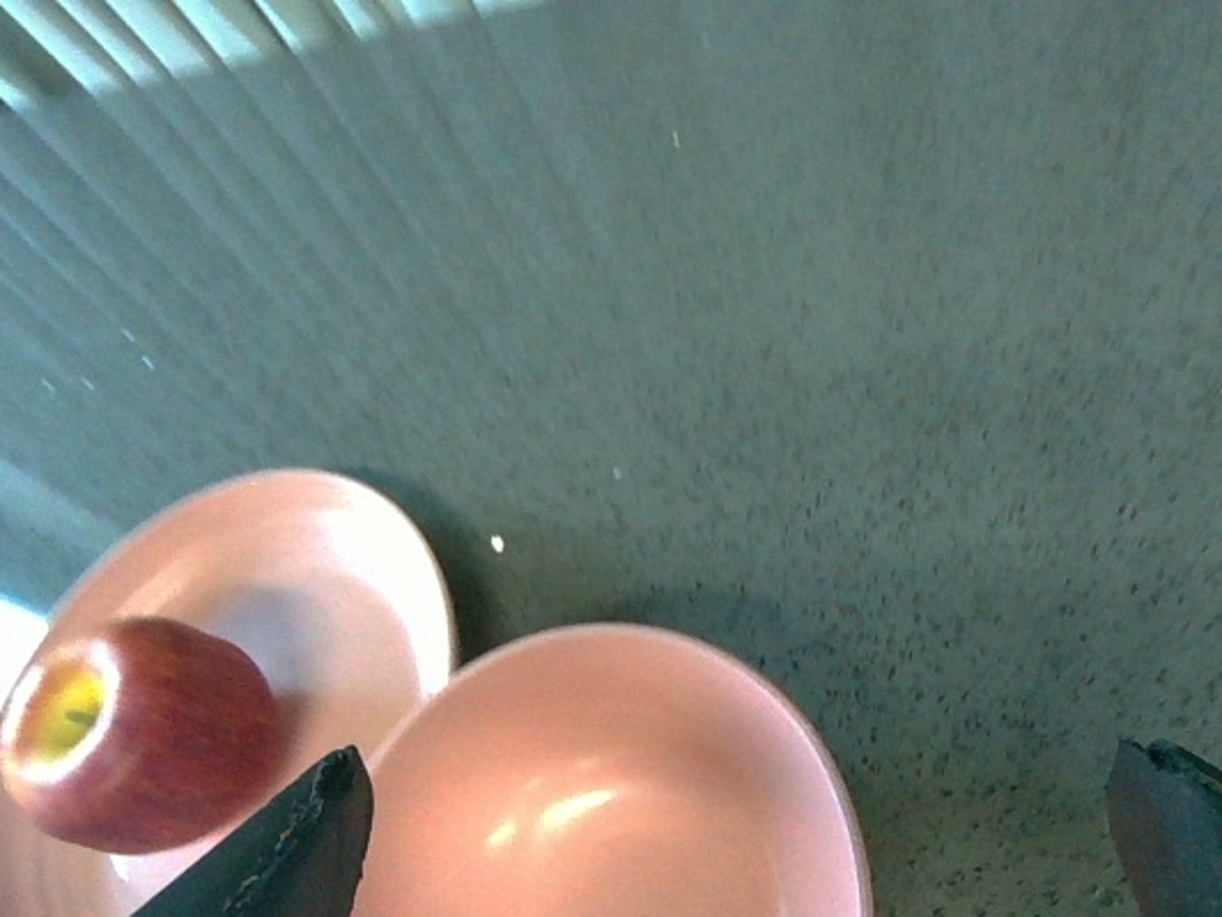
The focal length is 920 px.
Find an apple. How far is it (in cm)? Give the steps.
Pixel: (143, 736)
Endpoints: (83, 638), (194, 842)
Apparent size = √((194 − 83)² + (842 − 638)²) = 232 px
Physical size ≈ 7.2 cm
Depth = focal length × physical size / apparent size = 920 × 7.2 / 232 = 28.6 cm
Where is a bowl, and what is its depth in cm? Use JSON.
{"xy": [832, 805], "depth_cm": 19.2}
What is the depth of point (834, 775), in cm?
19.4
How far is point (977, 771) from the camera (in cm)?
23.8
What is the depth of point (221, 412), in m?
0.43
